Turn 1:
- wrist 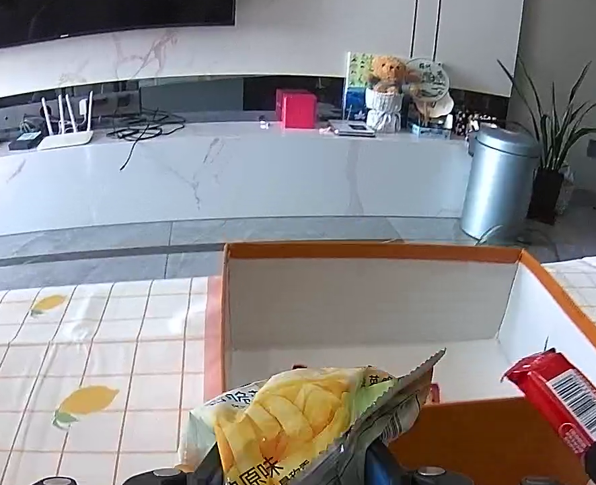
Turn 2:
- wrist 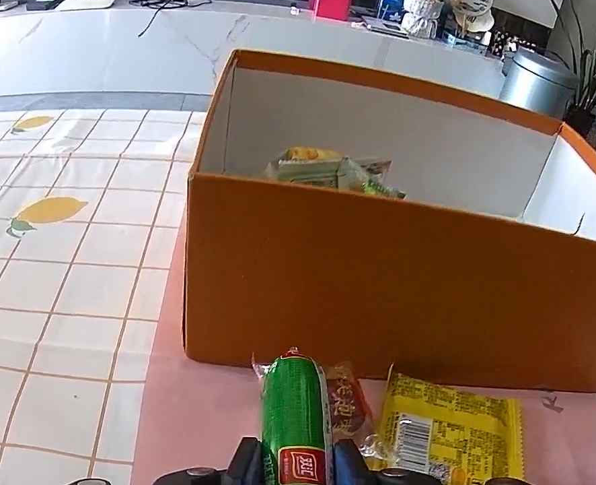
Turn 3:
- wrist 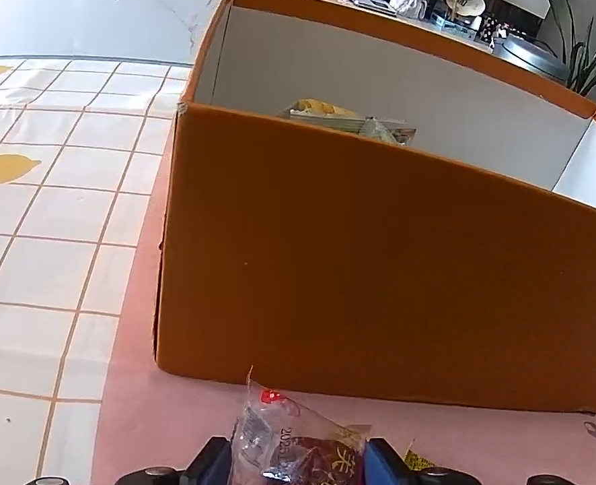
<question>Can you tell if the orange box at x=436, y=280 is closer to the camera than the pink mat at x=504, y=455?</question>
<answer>Yes.</answer>
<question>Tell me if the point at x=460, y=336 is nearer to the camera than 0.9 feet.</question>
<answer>Yes.</answer>
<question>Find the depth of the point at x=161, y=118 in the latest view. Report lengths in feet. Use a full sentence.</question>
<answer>The depth of the point at x=161, y=118 in the latest view is 1.2 feet.</answer>
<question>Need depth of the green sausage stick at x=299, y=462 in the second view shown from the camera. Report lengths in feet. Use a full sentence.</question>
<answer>The distance between the camera and the green sausage stick at x=299, y=462 in the second view shown comes out to 0.4 feet.</answer>
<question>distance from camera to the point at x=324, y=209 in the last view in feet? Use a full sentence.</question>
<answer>Relative to the camera, the point at x=324, y=209 in the last view sits at a depth of 0.5 feet.</answer>
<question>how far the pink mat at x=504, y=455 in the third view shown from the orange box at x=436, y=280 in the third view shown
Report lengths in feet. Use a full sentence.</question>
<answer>The distance from the pink mat at x=504, y=455 in the third view shown to the orange box at x=436, y=280 in the third view shown is 0.3 feet.</answer>
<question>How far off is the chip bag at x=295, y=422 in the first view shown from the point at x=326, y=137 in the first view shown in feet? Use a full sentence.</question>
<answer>The 3D distance between the point at x=326, y=137 in the first view shown and the chip bag at x=295, y=422 in the first view shown comes to 5.5 feet.</answer>
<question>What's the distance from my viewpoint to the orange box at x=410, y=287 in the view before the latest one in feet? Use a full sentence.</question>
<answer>Looking through the camera, the orange box at x=410, y=287 in the view before the latest one is about 0.8 feet away.</answer>
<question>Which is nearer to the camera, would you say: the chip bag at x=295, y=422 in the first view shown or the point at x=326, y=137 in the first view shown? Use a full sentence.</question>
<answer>Depth-wise, of the chip bag at x=295, y=422 in the first view shown and the point at x=326, y=137 in the first view shown, the nearer is the chip bag at x=295, y=422 in the first view shown.</answer>
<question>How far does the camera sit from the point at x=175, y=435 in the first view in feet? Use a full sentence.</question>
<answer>Judging by eye, the point at x=175, y=435 in the first view is 1.2 feet from the camera.</answer>
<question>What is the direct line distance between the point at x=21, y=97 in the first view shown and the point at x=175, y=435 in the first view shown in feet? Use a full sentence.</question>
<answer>The direct distance between the point at x=21, y=97 in the first view shown and the point at x=175, y=435 in the first view shown works out to 6.0 feet.</answer>
